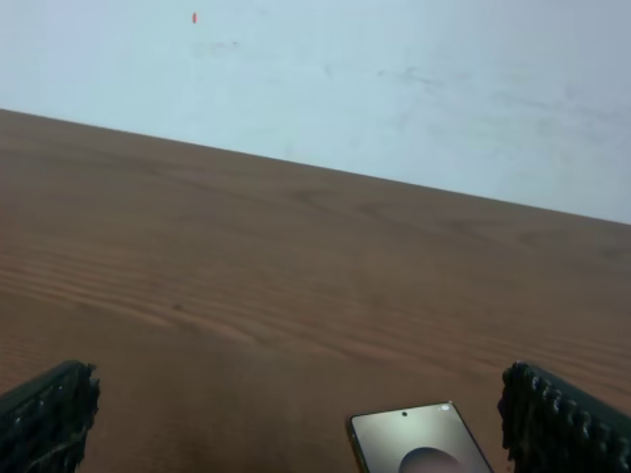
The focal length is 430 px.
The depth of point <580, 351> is 14.8 inches.
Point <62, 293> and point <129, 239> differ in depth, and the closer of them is point <62, 293>.
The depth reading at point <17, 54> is 22.5 inches.
